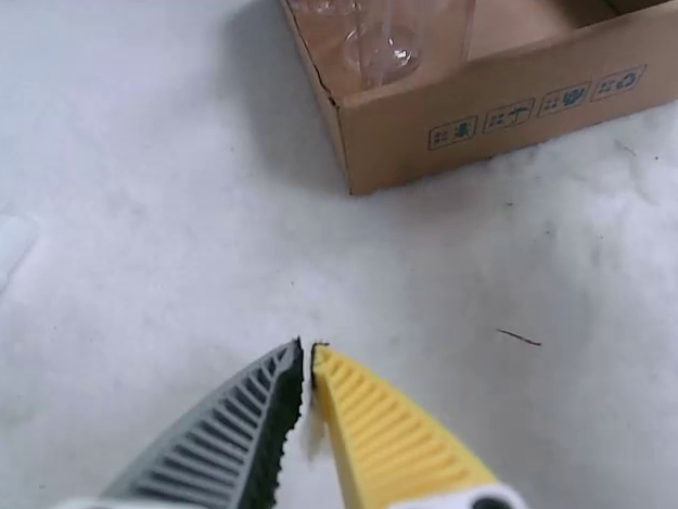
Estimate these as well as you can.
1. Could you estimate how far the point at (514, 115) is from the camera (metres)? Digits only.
0.175
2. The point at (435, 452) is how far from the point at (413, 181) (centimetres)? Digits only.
12.1
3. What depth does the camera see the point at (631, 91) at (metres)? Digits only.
0.181
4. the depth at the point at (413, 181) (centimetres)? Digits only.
19.2
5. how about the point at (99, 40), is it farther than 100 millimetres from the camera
Yes.
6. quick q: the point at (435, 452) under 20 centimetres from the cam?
Yes.
